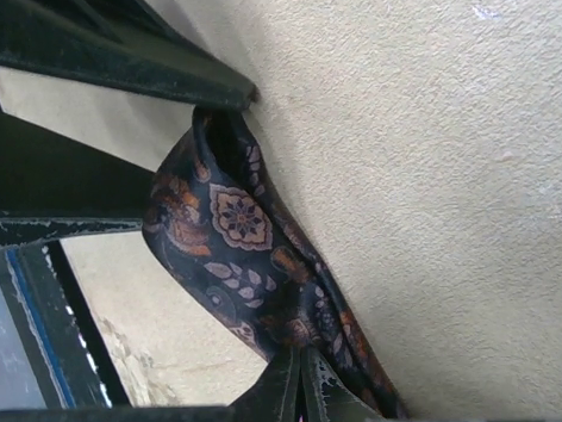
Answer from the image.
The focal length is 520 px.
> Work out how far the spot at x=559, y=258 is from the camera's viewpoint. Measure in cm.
Estimated at 9.5 cm.
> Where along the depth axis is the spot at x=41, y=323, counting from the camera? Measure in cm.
I'd say 35.2 cm.
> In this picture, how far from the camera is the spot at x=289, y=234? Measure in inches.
That's 5.7 in.
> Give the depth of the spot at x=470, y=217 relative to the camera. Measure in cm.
10.7 cm, roughly.
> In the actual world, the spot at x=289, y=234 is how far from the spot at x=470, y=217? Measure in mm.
About 54 mm, straight-line.
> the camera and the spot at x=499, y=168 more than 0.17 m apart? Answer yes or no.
no
